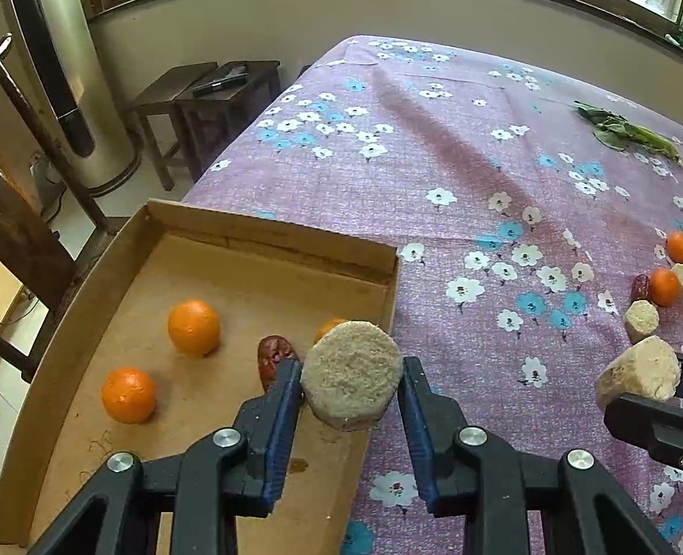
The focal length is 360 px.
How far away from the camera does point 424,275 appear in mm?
265

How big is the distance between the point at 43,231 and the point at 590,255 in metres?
0.827

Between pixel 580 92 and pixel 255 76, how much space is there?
1.077 meters

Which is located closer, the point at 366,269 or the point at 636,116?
the point at 366,269

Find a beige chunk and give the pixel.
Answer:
(351, 381)

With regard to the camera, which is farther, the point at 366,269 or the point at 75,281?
the point at 75,281

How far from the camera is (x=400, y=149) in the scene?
35.5 cm

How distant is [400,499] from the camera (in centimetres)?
17.5

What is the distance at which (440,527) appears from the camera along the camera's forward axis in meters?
0.162

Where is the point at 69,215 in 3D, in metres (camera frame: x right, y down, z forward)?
(-1.435, -0.318, 1.488)

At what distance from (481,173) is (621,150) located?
27.3 cm

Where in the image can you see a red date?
(273, 351)

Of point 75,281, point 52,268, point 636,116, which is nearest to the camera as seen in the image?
point 636,116

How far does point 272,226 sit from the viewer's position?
0.244 m

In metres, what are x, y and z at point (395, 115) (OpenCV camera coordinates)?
(0.064, -0.191, 0.393)

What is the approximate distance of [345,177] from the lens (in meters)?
0.332

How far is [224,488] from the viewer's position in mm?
65

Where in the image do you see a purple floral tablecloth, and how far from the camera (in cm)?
(469, 183), 31.6 cm

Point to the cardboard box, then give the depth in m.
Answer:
(257, 236), 0.253 m

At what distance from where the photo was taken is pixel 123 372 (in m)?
0.182

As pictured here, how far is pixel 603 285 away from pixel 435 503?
0.858 feet
